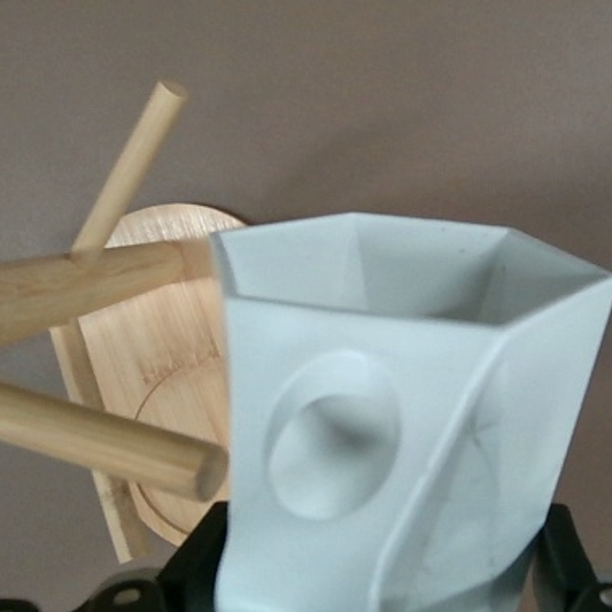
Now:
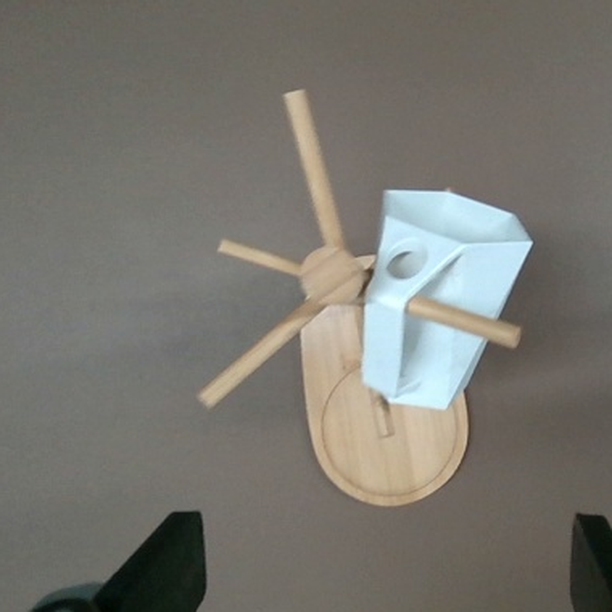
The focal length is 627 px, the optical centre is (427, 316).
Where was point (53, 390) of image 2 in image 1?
out of view
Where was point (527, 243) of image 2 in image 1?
moved
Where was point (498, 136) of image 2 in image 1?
out of view
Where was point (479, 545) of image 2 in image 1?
hidden
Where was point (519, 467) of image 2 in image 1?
hidden
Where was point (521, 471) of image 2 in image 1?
hidden
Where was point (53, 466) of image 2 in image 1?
out of view
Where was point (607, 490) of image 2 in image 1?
hidden
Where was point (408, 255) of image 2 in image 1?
moved
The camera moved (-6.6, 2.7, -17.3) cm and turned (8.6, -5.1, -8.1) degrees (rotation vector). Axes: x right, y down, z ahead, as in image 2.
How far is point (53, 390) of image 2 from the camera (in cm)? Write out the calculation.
In image 1: out of view, so can't triangulate
Depth ≈ 54.2 cm
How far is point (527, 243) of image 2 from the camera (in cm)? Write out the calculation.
In image 1: it moved, so can't triangulate
Depth ≈ 30.3 cm
